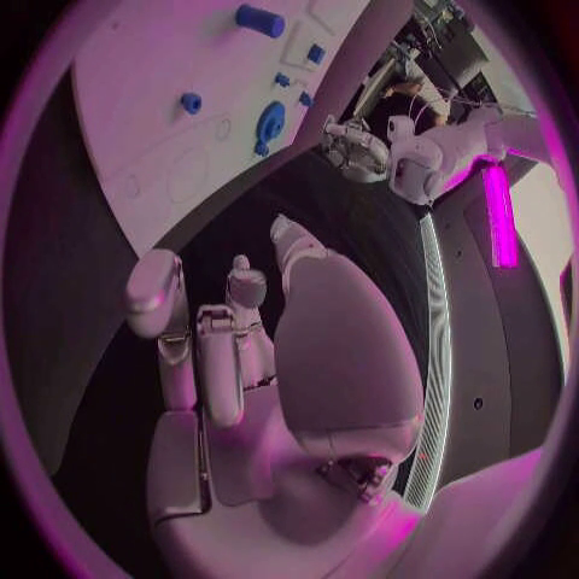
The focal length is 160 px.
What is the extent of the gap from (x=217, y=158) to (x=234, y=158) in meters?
0.04

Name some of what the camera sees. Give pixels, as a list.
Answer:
- board (134, 98)

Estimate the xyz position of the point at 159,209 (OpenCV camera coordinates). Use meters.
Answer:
(-0.144, -0.074, 0.147)

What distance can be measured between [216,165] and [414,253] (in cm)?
206.5

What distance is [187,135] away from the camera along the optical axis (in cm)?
11.9

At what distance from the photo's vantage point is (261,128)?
0.20 meters

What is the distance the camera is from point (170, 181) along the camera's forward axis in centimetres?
13.8

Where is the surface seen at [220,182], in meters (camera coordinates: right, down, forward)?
(-0.103, -0.137, 0.229)

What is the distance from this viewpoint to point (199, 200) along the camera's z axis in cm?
21.0

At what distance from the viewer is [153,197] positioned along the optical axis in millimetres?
129

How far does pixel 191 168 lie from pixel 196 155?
14 mm

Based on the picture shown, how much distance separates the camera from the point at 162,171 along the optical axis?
120 mm

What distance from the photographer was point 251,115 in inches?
6.89

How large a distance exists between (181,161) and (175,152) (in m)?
0.01

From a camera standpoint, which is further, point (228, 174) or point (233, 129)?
point (228, 174)

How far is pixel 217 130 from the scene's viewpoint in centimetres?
14.9
